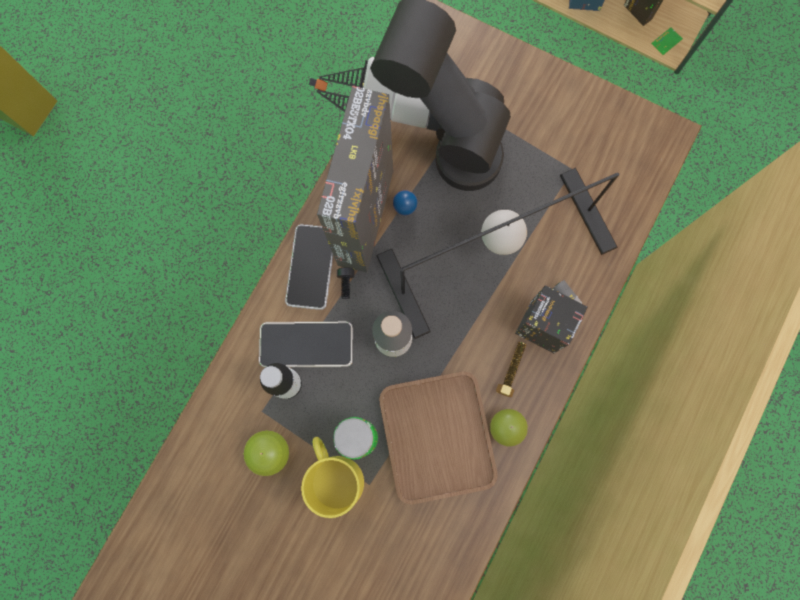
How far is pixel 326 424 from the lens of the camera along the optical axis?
1.18 meters

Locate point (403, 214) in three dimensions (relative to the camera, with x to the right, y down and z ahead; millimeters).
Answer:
(6, -148, 1227)

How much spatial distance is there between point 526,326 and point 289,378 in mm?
377

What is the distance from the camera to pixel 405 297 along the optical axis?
3.968 feet

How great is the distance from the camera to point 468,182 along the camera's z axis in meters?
1.22

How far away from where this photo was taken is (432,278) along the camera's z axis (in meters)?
1.23

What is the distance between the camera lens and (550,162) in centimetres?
126.6

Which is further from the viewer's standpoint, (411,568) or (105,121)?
(105,121)

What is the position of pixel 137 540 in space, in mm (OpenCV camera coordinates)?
(-425, 390, 1150)

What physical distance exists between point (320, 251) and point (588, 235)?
46.8 cm

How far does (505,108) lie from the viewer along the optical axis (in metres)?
1.13

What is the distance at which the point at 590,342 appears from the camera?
1.20 metres

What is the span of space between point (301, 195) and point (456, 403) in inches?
43.58

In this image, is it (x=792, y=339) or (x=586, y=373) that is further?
(x=586, y=373)

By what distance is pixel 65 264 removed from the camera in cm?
206.9

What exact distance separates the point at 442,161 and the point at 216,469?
645 millimetres

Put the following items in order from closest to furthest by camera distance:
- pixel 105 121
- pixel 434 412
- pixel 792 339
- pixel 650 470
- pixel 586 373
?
pixel 792 339
pixel 650 470
pixel 434 412
pixel 586 373
pixel 105 121
